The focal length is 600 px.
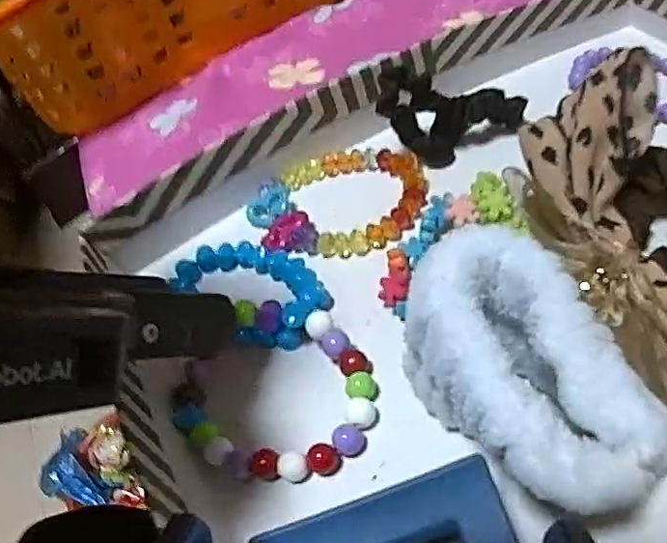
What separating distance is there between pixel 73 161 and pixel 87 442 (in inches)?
25.74

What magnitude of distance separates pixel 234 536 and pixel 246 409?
45mm

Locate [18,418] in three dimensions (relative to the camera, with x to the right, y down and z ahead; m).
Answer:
(-0.055, 0.023, 0.089)

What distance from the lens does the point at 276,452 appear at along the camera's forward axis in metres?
0.179

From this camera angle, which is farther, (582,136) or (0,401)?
(582,136)

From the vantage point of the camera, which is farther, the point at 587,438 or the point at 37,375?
the point at 587,438

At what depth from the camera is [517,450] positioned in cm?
12.3

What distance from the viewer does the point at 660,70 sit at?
0.265 meters

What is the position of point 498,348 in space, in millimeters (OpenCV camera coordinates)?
(39, 17, 134)

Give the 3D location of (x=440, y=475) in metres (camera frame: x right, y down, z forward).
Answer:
(0.025, 0.048, 0.131)

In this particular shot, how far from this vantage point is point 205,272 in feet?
0.814

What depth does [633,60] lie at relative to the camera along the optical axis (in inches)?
6.49

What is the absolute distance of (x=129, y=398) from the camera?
17.6 cm

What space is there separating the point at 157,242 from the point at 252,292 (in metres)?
0.059

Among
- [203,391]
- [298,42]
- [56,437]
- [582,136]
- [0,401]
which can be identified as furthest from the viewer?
[56,437]

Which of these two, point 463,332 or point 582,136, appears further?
point 582,136

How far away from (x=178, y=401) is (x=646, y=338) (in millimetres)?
155

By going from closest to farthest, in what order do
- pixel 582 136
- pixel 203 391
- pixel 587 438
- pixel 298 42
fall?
pixel 587 438 < pixel 582 136 < pixel 203 391 < pixel 298 42

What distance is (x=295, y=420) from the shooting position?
0.186 m

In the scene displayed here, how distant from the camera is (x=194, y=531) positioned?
98 mm

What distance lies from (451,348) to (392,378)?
53 mm

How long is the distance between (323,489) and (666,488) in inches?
3.97

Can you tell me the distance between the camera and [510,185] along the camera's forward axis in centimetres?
20.5
